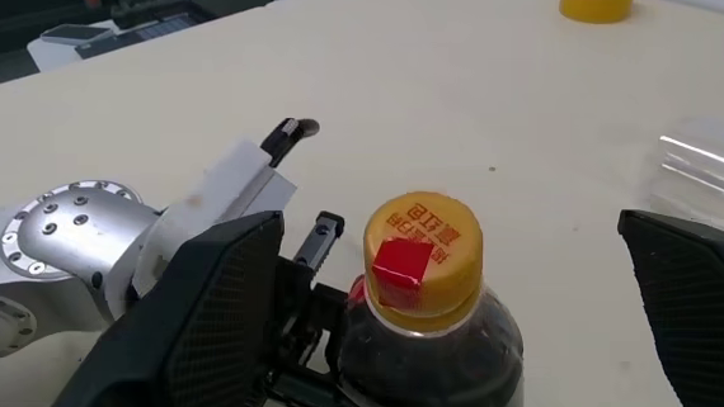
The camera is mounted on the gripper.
Edge to edge, the yellow cap at (424,235) spans 2.9 centimeters.
